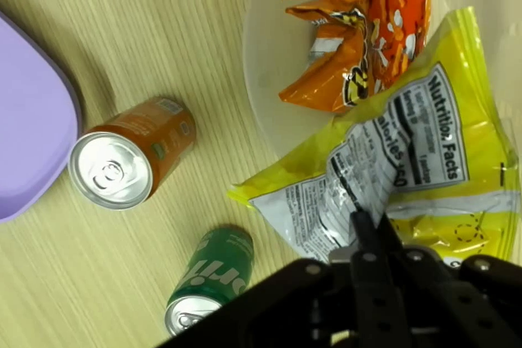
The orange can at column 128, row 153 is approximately five centimetres in width.
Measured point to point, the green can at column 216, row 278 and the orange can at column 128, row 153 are twelve centimetres apart.
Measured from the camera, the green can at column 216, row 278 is thirty-two centimetres away.
